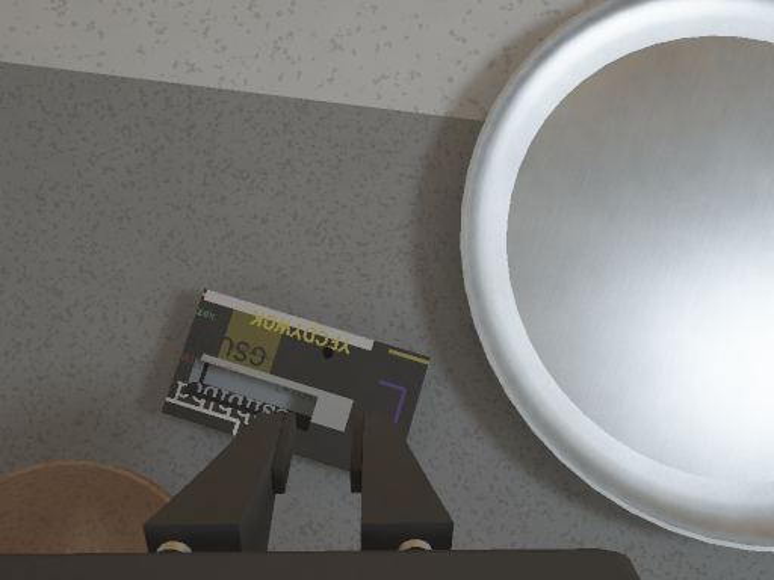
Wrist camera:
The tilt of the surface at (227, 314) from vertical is 90 deg.
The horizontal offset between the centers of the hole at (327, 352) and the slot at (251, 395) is 3.1 centimetres.
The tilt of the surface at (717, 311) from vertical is 90 deg.
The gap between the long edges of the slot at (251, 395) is 1.3 centimetres.
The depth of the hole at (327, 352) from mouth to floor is 0.4 centimetres.
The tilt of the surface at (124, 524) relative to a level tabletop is 0 deg.
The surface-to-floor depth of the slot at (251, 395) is 1.1 centimetres.
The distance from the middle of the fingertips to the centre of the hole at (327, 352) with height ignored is 1.8 centimetres.
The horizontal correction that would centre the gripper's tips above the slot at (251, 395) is 3.4 centimetres.
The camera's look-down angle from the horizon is 83 deg.
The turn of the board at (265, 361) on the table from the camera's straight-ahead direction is 72 deg.
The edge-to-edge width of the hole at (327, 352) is 0.4 centimetres.
